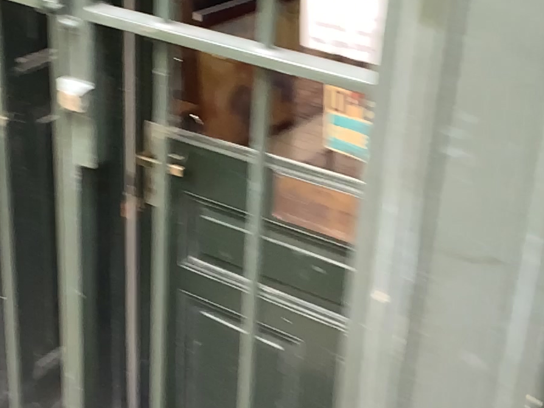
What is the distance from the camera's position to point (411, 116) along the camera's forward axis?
3.03 ft

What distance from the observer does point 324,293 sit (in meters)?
1.94

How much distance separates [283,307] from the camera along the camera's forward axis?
6.60 feet

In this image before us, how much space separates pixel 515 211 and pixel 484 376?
7.3 inches

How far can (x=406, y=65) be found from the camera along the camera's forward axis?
2.95 feet

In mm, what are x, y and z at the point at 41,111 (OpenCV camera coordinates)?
(-450, -180, 1861)

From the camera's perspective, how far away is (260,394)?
216cm

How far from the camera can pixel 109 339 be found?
2314 millimetres

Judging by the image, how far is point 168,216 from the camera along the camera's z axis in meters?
2.10

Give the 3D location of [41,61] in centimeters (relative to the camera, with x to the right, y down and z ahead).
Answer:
(-43, -27, 179)

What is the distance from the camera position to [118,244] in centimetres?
217

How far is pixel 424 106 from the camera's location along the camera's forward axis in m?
0.92

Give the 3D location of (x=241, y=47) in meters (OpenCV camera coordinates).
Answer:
(-0.03, -0.18, 1.10)
